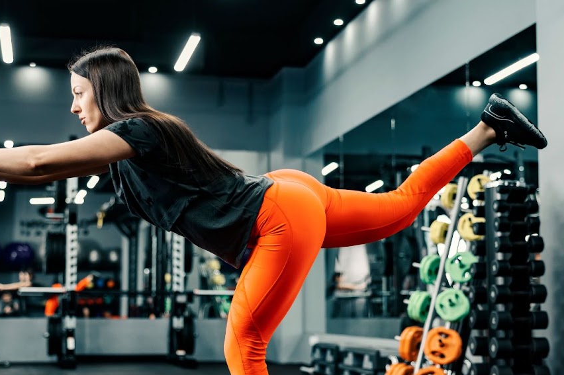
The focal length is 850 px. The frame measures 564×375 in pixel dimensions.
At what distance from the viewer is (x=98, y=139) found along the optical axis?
196 cm

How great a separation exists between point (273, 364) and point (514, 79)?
520 cm

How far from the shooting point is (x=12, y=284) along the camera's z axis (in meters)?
10.5

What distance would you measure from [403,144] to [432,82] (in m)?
0.68

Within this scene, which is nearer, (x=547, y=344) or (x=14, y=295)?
(x=547, y=344)

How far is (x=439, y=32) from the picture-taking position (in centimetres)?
636

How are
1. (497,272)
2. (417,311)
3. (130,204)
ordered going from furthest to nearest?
(417,311) → (497,272) → (130,204)

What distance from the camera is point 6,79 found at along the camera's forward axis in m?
9.64

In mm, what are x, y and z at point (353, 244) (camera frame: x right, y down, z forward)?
(198, 159, 2381)

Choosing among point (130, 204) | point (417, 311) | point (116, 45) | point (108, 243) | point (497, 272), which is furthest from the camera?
point (108, 243)

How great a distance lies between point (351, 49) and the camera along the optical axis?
27.1 ft

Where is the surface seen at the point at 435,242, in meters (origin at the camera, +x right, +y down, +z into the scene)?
(0.95, 0.34, 5.33)

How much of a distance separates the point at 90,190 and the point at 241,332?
999cm

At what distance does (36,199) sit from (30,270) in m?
0.92

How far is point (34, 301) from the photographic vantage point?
10405 mm

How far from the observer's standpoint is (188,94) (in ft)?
33.2

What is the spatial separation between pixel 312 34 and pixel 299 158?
5.42 ft

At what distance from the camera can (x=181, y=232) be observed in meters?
2.21

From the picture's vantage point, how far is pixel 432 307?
5.05 m

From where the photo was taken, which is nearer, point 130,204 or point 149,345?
point 130,204

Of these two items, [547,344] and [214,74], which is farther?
[214,74]

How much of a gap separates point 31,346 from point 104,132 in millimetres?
8023

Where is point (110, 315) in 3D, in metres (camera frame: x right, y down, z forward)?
(-2.03, 1.52, 9.95)
